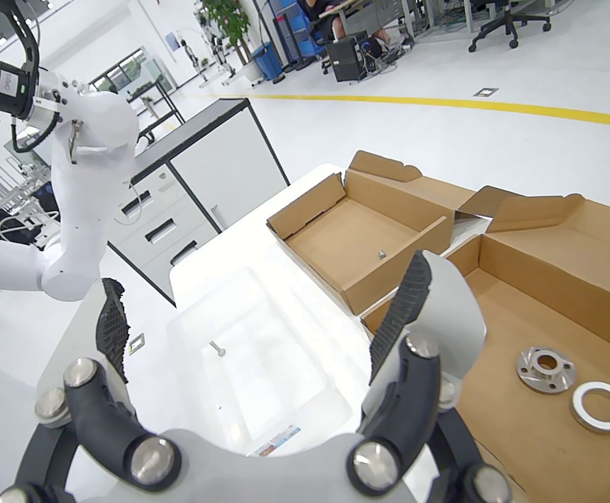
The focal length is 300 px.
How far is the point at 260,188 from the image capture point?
4.060 feet

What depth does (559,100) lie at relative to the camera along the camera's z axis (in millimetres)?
1874

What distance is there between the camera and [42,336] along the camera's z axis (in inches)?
88.83

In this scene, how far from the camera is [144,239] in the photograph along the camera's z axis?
3.695 ft

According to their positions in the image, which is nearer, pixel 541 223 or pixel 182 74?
pixel 541 223

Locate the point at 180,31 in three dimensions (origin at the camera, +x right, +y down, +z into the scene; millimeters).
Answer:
(-2117, -3757, 4748)

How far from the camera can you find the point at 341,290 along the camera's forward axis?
1.535ft

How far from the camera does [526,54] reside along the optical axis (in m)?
2.432

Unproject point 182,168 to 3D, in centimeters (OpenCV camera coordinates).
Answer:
(-46.3, -30.9, 105.3)

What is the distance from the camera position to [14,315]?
2857 millimetres

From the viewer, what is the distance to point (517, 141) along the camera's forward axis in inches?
69.63

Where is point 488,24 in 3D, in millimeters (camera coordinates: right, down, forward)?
(1730, -2137, 2847)

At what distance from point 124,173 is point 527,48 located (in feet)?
10.928

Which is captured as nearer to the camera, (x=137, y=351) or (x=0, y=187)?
(x=137, y=351)

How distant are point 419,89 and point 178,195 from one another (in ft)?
8.348

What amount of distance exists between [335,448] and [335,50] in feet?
14.006

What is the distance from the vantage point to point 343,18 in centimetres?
353.2

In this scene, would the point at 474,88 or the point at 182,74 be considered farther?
the point at 182,74

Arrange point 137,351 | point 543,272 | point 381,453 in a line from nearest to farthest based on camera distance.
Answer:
1. point 381,453
2. point 543,272
3. point 137,351

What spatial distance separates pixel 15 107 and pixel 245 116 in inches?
33.18

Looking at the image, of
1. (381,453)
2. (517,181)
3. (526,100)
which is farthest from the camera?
(526,100)

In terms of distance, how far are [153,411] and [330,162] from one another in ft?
6.955
